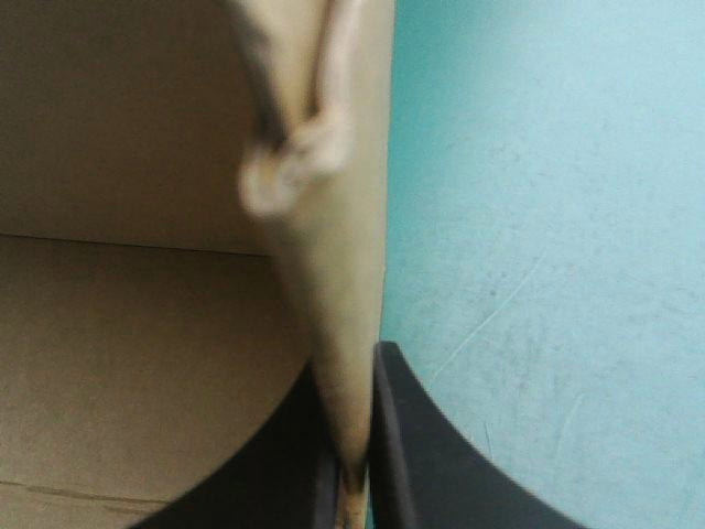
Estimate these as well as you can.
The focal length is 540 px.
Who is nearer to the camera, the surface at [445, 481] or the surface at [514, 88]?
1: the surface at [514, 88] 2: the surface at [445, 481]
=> 2
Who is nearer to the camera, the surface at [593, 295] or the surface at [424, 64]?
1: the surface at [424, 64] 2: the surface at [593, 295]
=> 2
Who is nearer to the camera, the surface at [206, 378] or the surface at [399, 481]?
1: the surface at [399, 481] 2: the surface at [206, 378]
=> 1
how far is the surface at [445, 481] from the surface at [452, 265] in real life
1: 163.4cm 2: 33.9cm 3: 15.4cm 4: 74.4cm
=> 3
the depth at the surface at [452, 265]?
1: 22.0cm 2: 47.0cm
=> 1
